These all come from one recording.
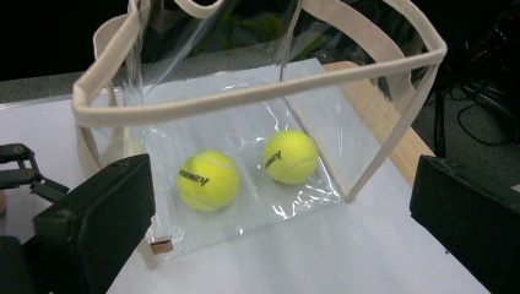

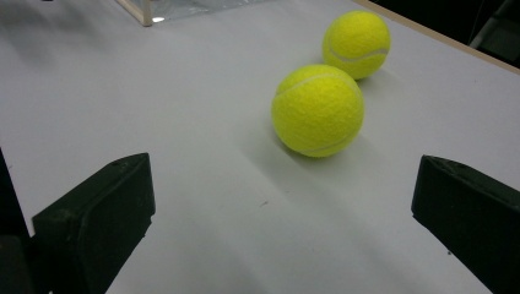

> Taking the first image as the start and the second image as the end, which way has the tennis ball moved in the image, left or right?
right
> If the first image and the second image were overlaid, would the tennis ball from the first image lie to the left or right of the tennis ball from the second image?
left
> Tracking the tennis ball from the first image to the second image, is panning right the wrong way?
no
